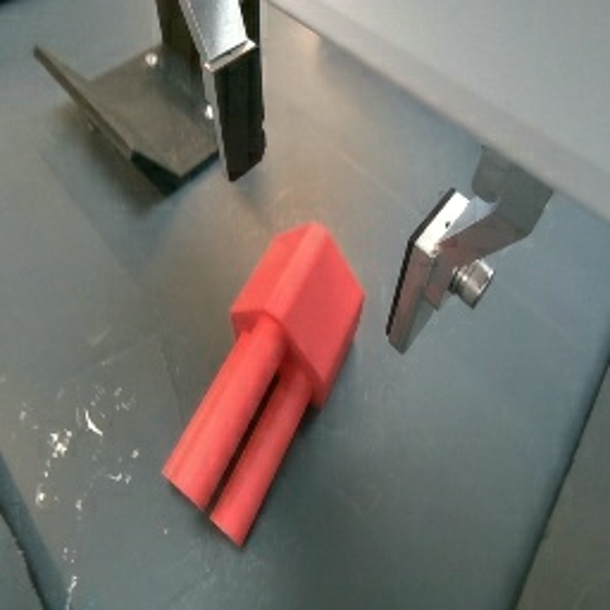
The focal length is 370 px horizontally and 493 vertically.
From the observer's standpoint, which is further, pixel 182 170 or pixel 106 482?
pixel 182 170

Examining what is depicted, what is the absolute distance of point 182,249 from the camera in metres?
0.229

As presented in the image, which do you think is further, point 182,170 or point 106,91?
point 106,91

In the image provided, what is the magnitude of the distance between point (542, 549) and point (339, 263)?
12.5 centimetres

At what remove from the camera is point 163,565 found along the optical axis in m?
0.154

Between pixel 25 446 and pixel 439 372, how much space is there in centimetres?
20.7

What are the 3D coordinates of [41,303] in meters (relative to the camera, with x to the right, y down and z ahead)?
(-0.144, -0.001, 0.207)

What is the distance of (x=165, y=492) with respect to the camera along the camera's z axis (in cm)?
16.6

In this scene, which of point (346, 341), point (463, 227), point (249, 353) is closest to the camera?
point (463, 227)

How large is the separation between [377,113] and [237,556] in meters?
0.262

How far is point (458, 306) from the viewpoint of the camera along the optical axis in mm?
220

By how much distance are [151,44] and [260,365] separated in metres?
0.292

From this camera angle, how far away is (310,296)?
161mm

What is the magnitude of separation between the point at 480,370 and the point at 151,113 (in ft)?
0.852

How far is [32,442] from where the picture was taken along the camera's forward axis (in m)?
0.173

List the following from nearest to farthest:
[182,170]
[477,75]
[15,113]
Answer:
[477,75] → [182,170] → [15,113]

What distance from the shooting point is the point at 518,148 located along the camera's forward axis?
0.204 feet

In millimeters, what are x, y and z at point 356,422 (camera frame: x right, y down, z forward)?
(29, 44, 185)

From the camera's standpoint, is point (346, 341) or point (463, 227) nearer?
point (463, 227)

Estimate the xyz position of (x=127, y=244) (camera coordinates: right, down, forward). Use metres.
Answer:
(-0.105, -0.028, 0.229)

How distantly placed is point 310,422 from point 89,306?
0.437ft

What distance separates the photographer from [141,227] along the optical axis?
23.6cm

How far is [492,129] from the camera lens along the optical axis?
2.53 inches
